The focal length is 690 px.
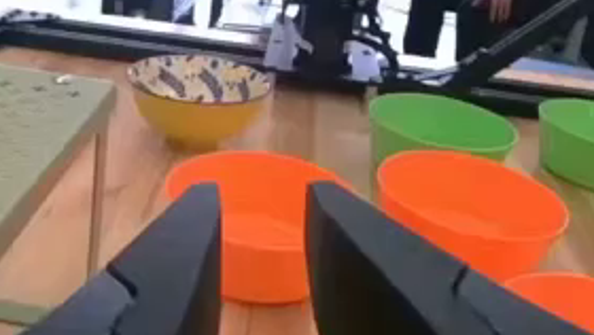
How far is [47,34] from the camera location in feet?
2.460

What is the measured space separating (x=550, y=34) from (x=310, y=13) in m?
0.245

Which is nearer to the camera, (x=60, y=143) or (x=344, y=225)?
(x=344, y=225)

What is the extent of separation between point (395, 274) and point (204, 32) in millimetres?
802

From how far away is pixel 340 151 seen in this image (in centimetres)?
61.3

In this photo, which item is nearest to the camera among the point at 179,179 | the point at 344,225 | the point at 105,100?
the point at 344,225

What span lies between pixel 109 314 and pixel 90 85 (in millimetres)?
247

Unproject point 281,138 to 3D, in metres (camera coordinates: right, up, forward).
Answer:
(-0.016, 0.026, 0.617)

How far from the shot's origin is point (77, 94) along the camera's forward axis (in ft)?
0.931

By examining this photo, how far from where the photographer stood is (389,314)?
7.5 centimetres

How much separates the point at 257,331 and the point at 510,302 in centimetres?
31.9

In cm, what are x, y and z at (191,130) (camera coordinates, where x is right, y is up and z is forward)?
(-8.5, 3.0, 54.3)

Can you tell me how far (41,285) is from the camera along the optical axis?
0.378 meters

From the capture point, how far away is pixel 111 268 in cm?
7.4

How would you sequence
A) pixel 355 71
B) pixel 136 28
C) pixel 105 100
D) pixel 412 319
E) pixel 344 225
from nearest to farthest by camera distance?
pixel 412 319, pixel 344 225, pixel 105 100, pixel 355 71, pixel 136 28

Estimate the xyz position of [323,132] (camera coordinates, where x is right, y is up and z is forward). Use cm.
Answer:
(2.2, 3.4, 64.8)

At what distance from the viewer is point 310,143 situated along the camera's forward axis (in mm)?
617

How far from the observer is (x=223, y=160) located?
463 mm

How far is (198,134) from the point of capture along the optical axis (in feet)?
1.789

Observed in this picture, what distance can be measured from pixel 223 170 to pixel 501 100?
1.324 ft

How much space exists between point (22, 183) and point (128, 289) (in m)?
0.157

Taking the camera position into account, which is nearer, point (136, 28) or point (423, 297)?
point (423, 297)
